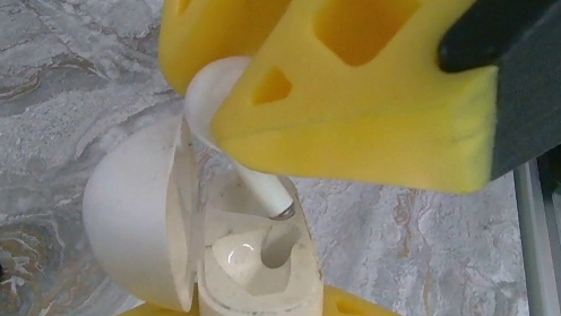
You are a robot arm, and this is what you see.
If this photo were rotated a quarter turn clockwise, which part would the lid at 141,190 end up in, top or bottom?
Answer: Top.
Could the gripper sweep through the whole right half of the photo and hit the lid at 141,190?
Answer: No.
